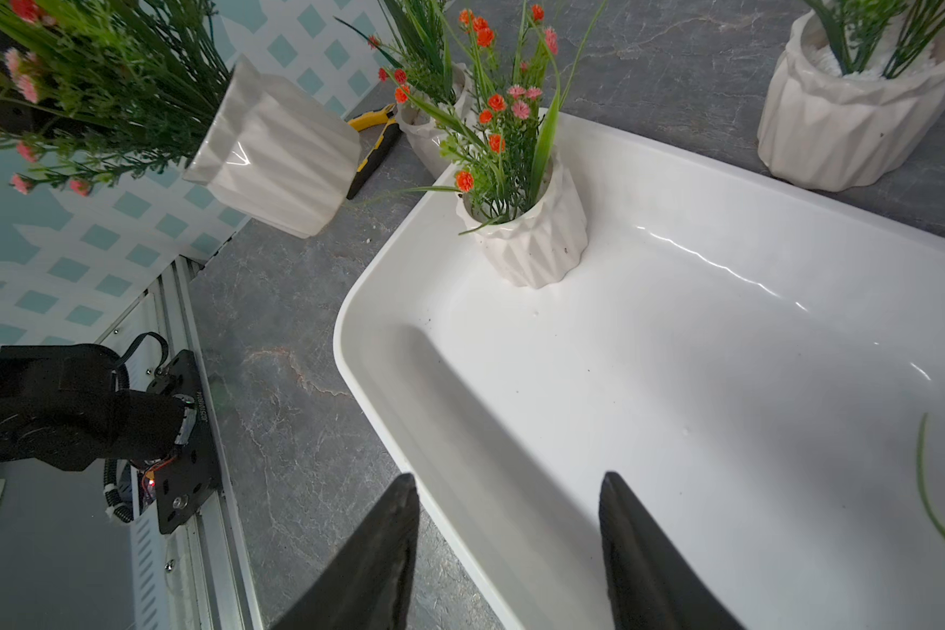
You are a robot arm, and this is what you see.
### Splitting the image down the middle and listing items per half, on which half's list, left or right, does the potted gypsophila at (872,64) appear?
Right.

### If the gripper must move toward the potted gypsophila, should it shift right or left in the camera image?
Right.

